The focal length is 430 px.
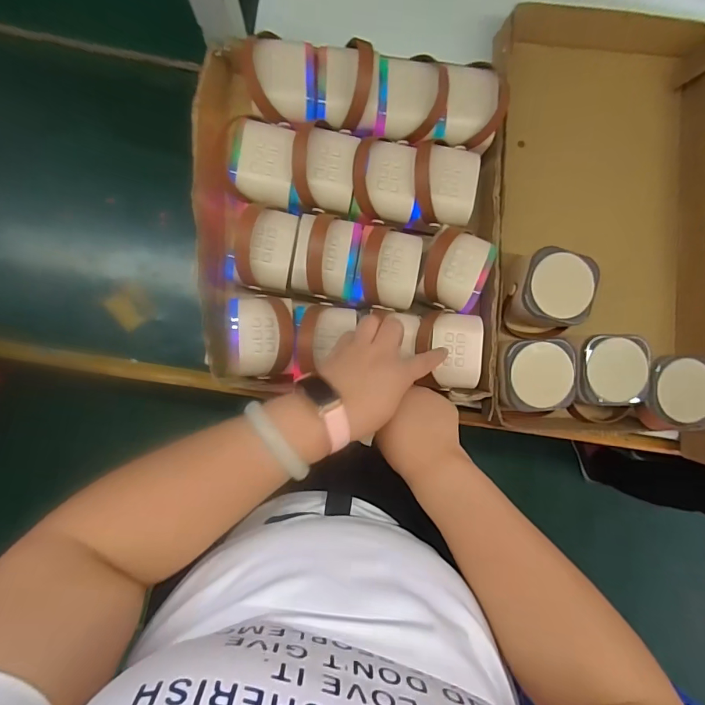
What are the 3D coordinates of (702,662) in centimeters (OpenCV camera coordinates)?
(118.1, 104.7, 146.8)

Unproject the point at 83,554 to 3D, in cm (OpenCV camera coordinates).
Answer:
(-17.3, 13.0, 28.0)

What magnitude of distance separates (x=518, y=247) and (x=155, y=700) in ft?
2.036

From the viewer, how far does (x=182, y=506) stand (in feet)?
1.084

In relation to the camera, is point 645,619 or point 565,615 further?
point 645,619

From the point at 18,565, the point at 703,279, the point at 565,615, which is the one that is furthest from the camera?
the point at 703,279

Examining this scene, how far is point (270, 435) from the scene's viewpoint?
0.344 m

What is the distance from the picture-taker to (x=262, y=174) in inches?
18.52

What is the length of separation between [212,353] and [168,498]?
0.204 m

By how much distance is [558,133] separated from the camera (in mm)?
553

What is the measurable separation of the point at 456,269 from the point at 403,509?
263 millimetres

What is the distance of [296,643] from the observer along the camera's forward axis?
8.37 inches

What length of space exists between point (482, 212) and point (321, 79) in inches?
9.85

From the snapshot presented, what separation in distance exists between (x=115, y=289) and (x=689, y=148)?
0.759 m

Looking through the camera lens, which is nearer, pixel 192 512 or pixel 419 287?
pixel 192 512

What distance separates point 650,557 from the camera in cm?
154.7

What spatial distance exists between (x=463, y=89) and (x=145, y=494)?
504 mm

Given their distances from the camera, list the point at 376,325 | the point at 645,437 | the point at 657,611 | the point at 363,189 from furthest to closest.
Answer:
the point at 657,611
the point at 645,437
the point at 363,189
the point at 376,325

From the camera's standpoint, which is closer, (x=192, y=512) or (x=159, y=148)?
(x=192, y=512)

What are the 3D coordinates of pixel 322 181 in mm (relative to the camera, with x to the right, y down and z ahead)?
(-33, -188, 478)

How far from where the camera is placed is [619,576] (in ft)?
5.222

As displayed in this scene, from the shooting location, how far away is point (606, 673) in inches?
11.49

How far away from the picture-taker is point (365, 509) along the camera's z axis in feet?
1.340
